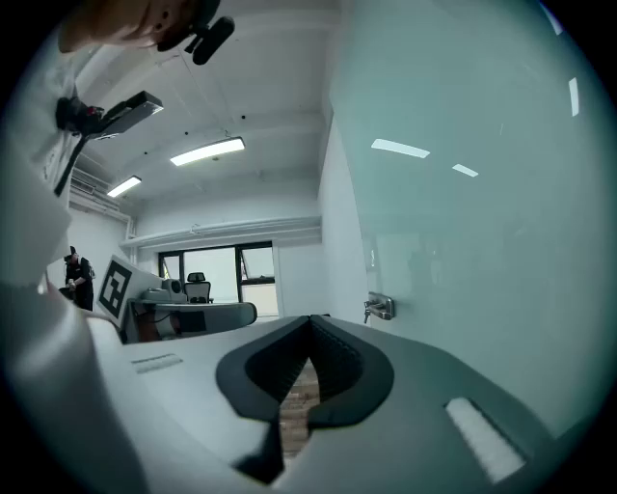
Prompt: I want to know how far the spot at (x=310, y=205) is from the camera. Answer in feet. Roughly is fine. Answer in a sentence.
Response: The spot at (x=310, y=205) lies at roughly 9 ft from the camera.

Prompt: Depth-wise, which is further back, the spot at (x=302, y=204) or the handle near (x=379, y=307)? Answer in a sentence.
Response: As for the spot at (x=302, y=204) and the handle near (x=379, y=307), the farther away is the spot at (x=302, y=204).

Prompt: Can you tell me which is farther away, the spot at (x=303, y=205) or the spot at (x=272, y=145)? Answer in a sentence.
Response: In terms of distance to the camera, between the spot at (x=303, y=205) and the spot at (x=272, y=145) the larger belongs to the spot at (x=303, y=205).

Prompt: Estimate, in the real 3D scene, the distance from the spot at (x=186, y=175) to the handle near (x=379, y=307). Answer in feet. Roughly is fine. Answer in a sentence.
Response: The Euclidean distance from the spot at (x=186, y=175) to the handle near (x=379, y=307) measures 12 ft.

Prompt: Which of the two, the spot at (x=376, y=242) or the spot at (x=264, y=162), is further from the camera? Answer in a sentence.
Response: Comparing the spot at (x=376, y=242) with the spot at (x=264, y=162), the object at greater depth is the spot at (x=264, y=162).

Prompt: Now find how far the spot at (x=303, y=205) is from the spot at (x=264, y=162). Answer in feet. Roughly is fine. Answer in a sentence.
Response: The segment joining the spot at (x=264, y=162) and the spot at (x=303, y=205) has a length of 4 ft.

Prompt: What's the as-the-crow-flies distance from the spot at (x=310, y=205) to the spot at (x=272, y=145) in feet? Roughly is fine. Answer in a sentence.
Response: The vector from the spot at (x=310, y=205) to the spot at (x=272, y=145) has a length of 4 ft.

